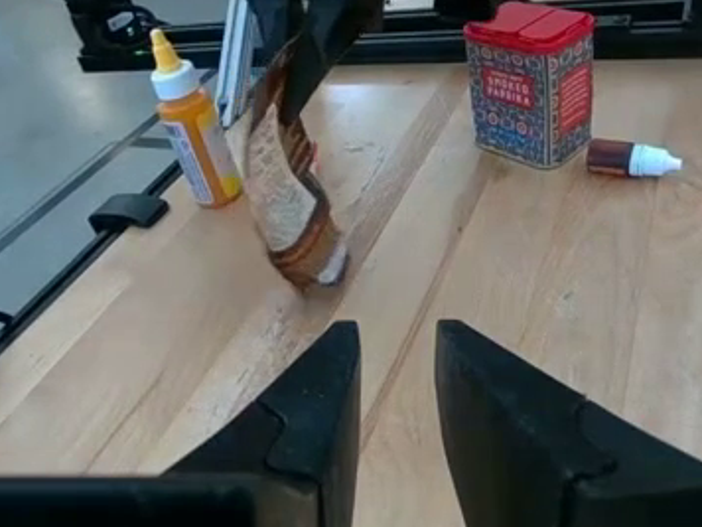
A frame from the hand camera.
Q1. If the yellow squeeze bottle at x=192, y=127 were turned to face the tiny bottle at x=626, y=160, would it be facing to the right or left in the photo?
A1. right

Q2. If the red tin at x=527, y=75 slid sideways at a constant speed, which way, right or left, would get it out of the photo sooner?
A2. right

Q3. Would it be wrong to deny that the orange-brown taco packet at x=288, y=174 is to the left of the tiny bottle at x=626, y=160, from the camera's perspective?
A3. yes

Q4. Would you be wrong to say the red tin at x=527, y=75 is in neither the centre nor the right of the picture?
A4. yes

